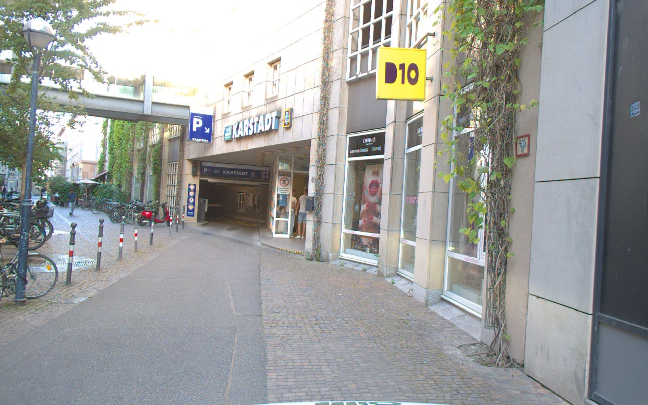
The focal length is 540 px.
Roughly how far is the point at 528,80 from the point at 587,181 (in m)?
1.66

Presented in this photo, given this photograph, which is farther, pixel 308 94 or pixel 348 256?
pixel 308 94

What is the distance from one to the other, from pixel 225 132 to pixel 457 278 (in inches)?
620

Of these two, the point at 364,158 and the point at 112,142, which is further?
the point at 112,142

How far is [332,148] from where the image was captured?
14.7 metres

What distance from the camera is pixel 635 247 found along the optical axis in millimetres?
3868

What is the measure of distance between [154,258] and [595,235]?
12293 mm

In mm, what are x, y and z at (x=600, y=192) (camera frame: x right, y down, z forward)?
(2108, -53, 4233)

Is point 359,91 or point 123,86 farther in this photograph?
point 123,86

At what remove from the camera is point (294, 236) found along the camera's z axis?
21.7 meters

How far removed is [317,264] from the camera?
1368 centimetres

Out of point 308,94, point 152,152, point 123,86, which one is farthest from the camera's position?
point 152,152

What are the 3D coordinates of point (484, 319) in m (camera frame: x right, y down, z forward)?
(2.01, 1.48, 7.07)

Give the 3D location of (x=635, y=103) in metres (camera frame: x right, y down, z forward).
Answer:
(2.25, -0.67, 4.00)

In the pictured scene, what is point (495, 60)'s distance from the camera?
579 cm

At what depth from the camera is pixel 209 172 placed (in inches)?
1116

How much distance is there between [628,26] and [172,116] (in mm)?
22906

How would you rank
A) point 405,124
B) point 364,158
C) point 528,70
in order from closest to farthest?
point 528,70, point 405,124, point 364,158

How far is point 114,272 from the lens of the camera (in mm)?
11594

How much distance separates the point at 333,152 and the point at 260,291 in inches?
241

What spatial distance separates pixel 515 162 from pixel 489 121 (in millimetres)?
502

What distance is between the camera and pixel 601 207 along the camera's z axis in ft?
13.8

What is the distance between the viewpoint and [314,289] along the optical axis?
31.8 feet
